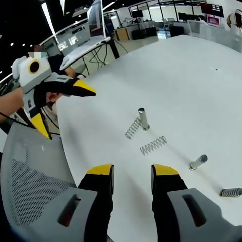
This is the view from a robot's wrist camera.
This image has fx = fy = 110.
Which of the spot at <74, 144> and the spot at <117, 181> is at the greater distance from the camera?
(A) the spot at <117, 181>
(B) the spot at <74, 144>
(B) the spot at <74, 144>
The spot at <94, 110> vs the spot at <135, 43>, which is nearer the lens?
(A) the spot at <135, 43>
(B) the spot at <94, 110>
(B) the spot at <94, 110>
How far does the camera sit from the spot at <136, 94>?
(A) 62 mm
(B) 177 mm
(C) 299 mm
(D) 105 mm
(C) 299 mm
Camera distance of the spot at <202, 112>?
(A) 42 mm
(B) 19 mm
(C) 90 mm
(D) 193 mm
(D) 193 mm
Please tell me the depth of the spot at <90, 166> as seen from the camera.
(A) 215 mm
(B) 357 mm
(A) 215 mm
